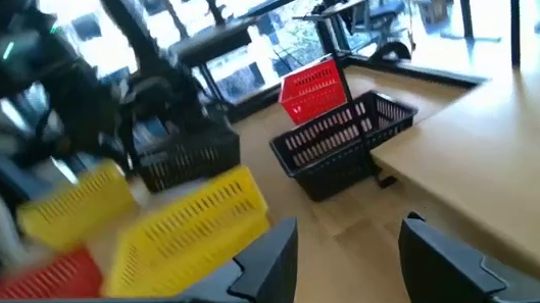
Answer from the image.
L/R offset from the fingertips to the black basket @ (189, 157): 0.185 m to the left.
the yellow basket @ (181, 243) forward distance from tips along the tool axis: 0.234 m.
the yellow basket @ (181, 243) horizontal side vs hand: Left.
gripper advance needed to reach the black basket @ (189, 157): 0.329 m.
EE-frame vertical error the yellow basket @ (181, 243): 0.155 m down.
